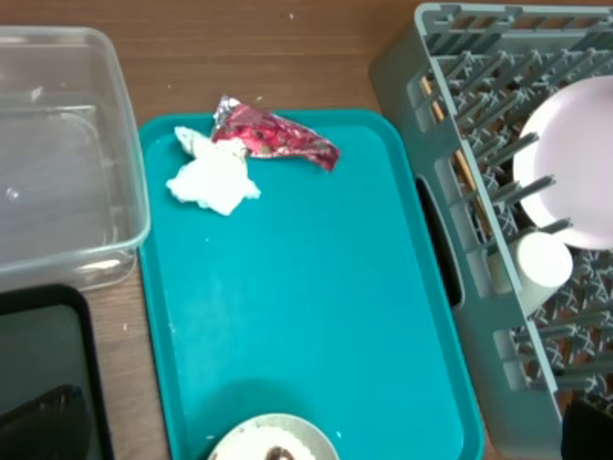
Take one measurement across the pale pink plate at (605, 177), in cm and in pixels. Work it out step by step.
Actual span: about 18.1 cm
Edges: (605, 77), (605, 248)
Apparent span = 248 - 77 = 171 px
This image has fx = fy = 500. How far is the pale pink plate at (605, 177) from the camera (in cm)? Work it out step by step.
Depth = focal length * actual span / apparent span = 500 * 18.1 / 171 = 52.9 cm
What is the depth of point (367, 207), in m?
0.554
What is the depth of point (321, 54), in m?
0.601
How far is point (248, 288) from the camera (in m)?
0.481
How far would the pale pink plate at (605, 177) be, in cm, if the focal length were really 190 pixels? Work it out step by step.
Depth = focal length * actual span / apparent span = 190 * 18.1 / 171 = 20.1 cm
